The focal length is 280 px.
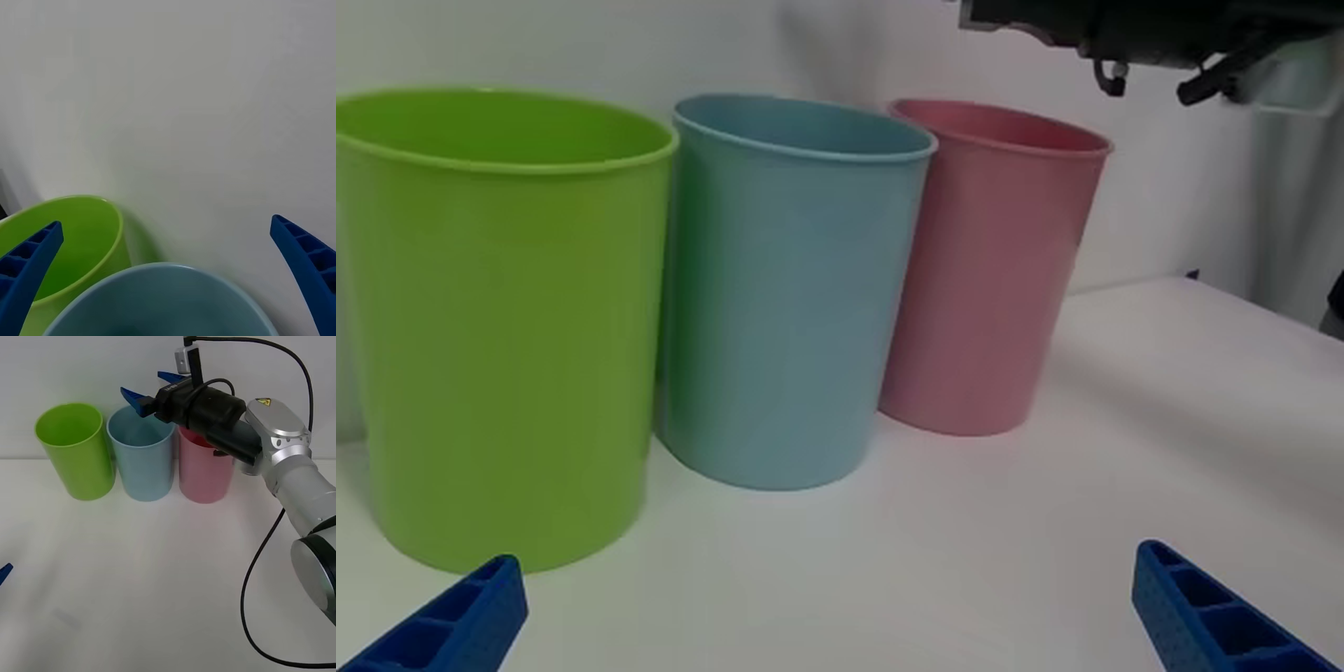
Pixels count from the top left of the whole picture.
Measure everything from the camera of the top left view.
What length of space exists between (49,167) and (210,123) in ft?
1.469

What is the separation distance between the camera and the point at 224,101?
0.170 m

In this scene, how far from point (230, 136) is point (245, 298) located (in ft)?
0.388

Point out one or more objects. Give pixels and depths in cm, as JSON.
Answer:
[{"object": "light blue bin", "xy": [161, 314], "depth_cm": 26.0}]

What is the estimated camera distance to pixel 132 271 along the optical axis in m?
0.244

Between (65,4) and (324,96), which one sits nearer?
(324,96)

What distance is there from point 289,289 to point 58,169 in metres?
0.433

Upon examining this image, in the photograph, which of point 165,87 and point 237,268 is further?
point 237,268

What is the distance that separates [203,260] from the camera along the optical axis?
0.268 meters

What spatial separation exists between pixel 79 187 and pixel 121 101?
246 mm

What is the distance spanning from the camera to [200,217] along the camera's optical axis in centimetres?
23.9

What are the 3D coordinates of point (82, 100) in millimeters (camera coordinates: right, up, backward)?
(-102, 80, -320)

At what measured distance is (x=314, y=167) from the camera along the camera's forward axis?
5.74 inches

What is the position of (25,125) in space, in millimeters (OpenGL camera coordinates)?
(-299, 90, -564)

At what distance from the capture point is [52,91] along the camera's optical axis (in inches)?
14.95

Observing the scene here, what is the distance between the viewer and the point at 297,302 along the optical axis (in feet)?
0.647

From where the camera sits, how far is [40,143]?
52.4 cm

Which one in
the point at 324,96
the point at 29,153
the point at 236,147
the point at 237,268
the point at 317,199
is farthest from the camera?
the point at 29,153
